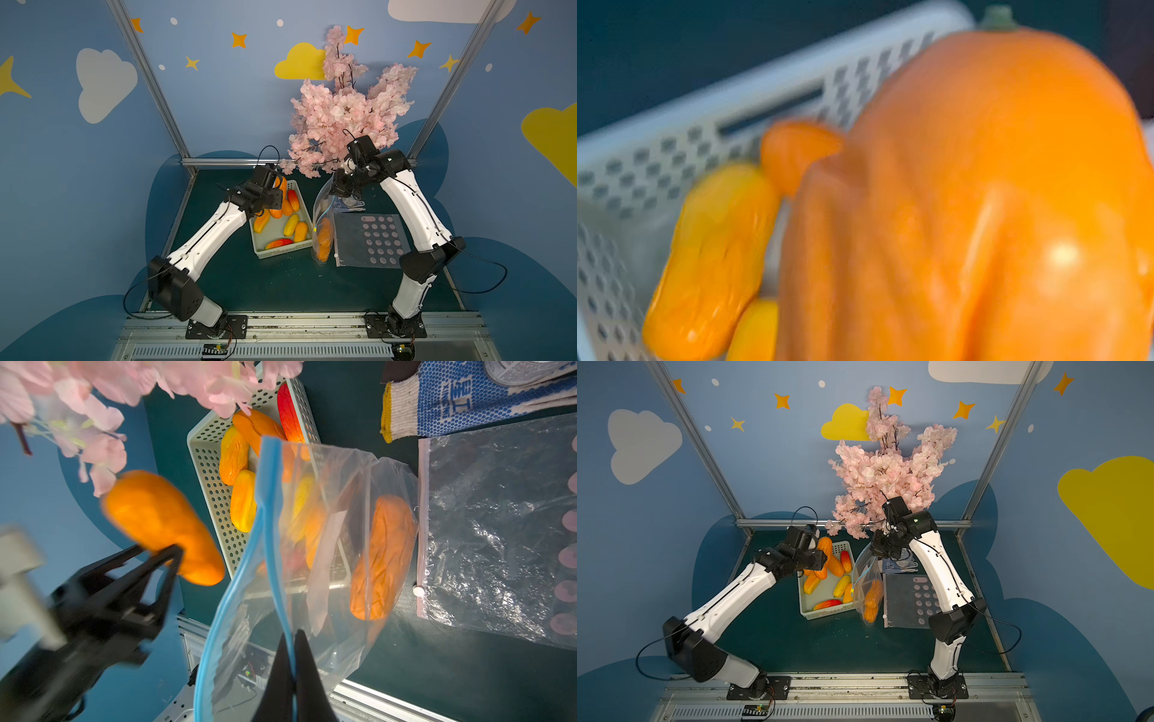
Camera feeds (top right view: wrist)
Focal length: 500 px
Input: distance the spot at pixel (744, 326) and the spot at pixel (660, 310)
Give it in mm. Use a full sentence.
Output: Measured point to point, the spot at pixel (744, 326) and the spot at pixel (660, 310) are 43 mm apart.
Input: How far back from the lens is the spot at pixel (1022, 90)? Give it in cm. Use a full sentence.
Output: The distance from the camera to the spot at pixel (1022, 90) is 6.5 cm.
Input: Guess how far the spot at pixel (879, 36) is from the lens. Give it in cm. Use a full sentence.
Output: Seen from the camera, the spot at pixel (879, 36) lies at a depth of 28.5 cm.
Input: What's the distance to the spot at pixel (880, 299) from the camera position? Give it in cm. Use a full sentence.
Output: The spot at pixel (880, 299) lies at roughly 6.4 cm from the camera.
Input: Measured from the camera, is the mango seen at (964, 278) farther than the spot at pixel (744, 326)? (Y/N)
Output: N.
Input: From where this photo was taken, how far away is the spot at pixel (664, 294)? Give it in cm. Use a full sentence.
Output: The spot at pixel (664, 294) is at a depth of 27.6 cm.
